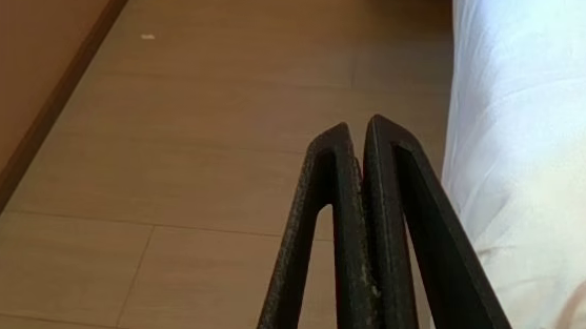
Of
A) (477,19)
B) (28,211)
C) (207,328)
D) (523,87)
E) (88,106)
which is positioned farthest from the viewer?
(88,106)

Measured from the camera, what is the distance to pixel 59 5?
4.351ft

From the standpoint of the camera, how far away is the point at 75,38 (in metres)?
1.40

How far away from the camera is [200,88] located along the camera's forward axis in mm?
1404

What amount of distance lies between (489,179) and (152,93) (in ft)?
3.45

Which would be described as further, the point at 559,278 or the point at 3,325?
the point at 3,325

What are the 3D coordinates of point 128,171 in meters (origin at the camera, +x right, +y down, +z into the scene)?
(-0.295, 0.014, 1.232)

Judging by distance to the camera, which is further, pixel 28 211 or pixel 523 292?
pixel 28 211

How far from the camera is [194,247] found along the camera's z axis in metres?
1.10

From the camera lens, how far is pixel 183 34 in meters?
1.55

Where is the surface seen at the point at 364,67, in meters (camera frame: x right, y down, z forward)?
(0.151, -0.204, 1.448)

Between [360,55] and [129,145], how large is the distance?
0.53m

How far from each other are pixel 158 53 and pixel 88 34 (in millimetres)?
150

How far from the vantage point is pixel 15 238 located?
1.12 m

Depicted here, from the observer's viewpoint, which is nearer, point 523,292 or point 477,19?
point 523,292

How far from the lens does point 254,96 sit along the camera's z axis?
138.4cm

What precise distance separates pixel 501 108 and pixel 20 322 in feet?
2.64

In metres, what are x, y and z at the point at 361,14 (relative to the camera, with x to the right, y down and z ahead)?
(0.160, -0.351, 1.599)

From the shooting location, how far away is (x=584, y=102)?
1.432ft

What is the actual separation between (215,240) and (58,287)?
0.825 feet

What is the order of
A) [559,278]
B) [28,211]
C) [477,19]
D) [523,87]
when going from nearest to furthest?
[559,278] → [523,87] → [477,19] → [28,211]

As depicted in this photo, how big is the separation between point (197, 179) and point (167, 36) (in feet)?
1.54

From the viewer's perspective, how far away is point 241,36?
5.065 feet
